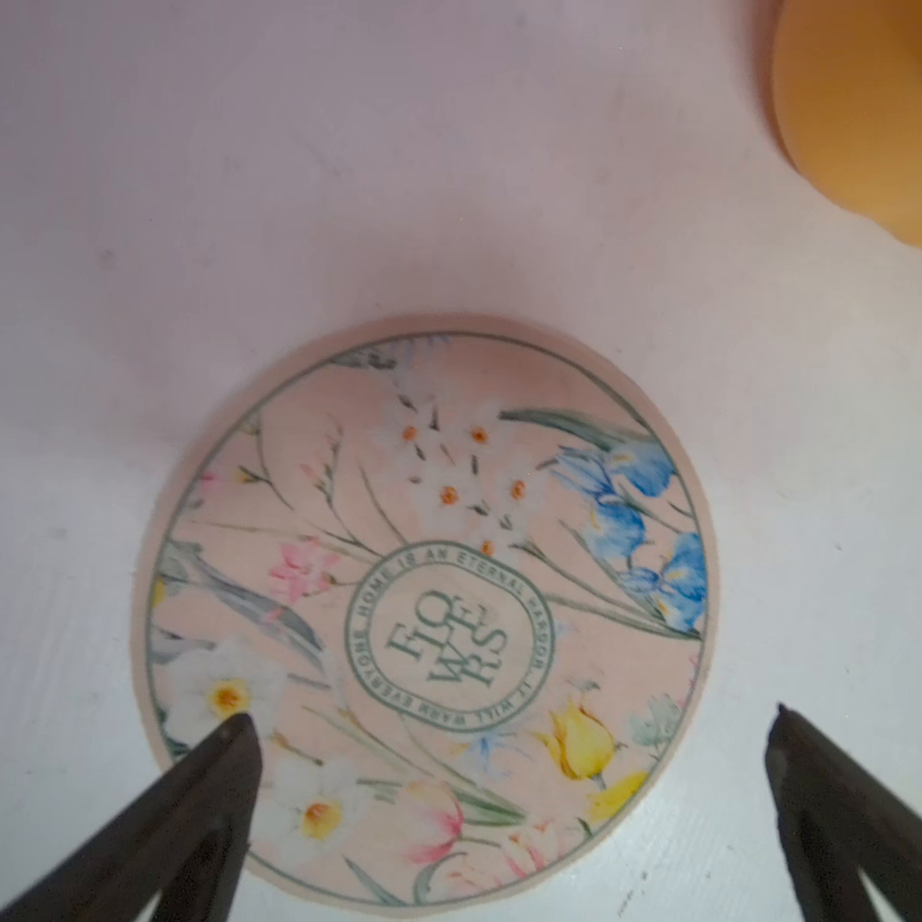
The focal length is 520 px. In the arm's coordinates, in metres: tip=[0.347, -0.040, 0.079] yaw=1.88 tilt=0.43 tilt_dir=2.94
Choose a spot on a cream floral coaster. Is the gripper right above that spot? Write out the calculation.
Cream floral coaster: pixel (422, 608)
Where the gripper would land: (459, 612)
Gap right in the image ≈ -0.012 m
Gap up in the image ≈ 0.003 m
Image right, in the arm's axes = (cos(yaw), sin(yaw)) = (cos(1.88), sin(1.88)) = (-0.304, 0.953)
Image up, in the arm's axes = (-sin(yaw), cos(yaw)) = (-0.953, -0.304)
Move = gap right × image right + gap up × image up = -0.012 × (-0.304, 0.953) + 0.003 × (-0.953, -0.304) = (0.001, -0.012) m
Target = tip + move = (0.347, -0.040) + (0.001, -0.012) = (0.348, -0.052) m
Length of the move = √(0.001² + (-0.012)²) = 0.012 m
Lined up (within 0.02 m)? 0.012 < 0.02, so yes
